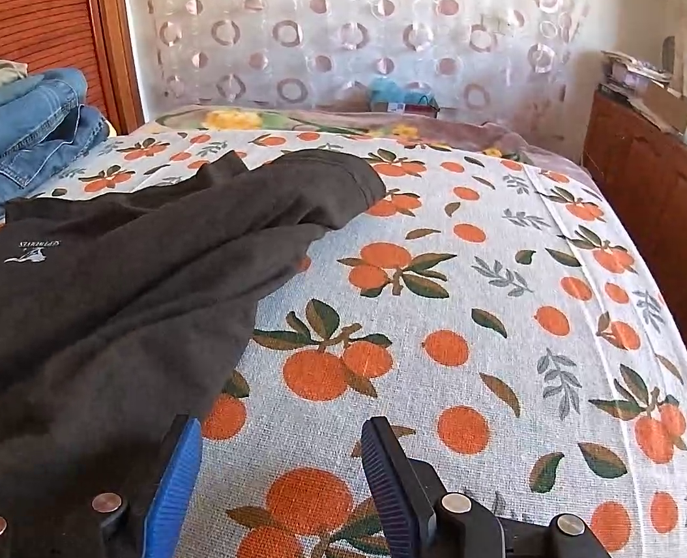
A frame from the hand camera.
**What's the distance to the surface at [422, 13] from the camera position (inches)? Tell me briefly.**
From the viewpoint of this photo, the surface at [422, 13] is 62.4 in away.

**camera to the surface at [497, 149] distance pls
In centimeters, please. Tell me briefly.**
The surface at [497, 149] has a depth from the camera of 114.8 cm.

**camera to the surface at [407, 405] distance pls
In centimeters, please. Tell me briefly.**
In this image, the depth of the surface at [407, 405] is roughly 14.6 cm.

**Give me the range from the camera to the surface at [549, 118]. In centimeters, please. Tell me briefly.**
From where the picture was taken, the surface at [549, 118] is about 174.0 cm away.

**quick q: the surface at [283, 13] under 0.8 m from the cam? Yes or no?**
No

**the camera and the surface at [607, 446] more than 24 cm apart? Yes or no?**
No

